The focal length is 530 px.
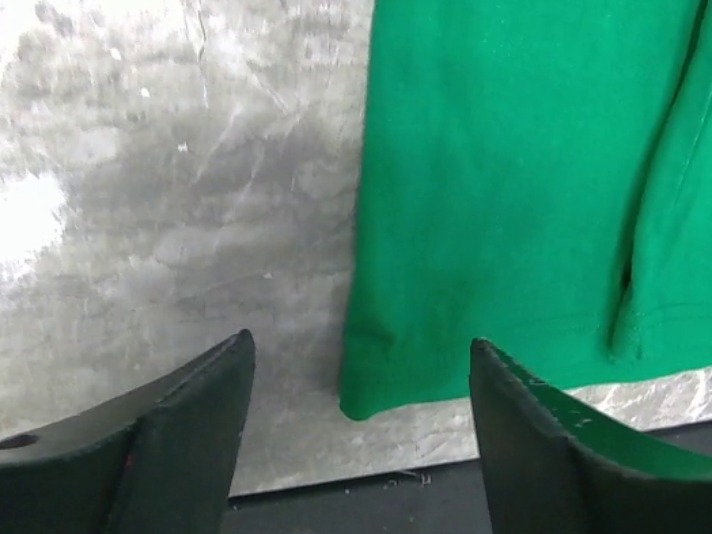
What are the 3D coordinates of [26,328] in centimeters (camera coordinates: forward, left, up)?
(14.7, 8.9, -1.7)

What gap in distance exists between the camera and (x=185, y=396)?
0.330 ft

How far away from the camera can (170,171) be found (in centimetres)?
14.8

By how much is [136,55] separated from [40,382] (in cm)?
9.3

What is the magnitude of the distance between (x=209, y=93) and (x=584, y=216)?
0.452ft

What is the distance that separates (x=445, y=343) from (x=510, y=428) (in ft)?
0.310

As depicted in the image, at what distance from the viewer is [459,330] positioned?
0.634ft

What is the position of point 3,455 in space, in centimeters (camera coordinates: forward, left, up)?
(6.8, 4.4, -2.4)

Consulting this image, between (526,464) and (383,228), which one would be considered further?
(383,228)

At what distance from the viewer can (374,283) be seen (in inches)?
6.92

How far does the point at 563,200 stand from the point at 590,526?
0.492 ft

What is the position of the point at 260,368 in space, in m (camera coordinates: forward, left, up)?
(0.173, 0.031, -0.033)

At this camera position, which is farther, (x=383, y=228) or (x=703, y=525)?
(x=383, y=228)

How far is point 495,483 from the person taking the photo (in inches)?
4.38

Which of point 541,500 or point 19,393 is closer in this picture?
point 541,500

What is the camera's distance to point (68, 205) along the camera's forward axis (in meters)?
0.142

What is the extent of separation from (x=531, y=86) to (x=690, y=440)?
0.212m

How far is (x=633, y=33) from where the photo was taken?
182mm

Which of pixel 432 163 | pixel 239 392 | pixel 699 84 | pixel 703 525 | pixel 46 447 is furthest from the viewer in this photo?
pixel 699 84

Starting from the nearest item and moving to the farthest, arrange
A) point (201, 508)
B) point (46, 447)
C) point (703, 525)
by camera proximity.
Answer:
point (703, 525) < point (46, 447) < point (201, 508)

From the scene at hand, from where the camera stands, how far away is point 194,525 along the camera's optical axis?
4.12 inches

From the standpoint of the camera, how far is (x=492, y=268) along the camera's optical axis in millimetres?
190

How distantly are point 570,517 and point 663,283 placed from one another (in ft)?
0.616
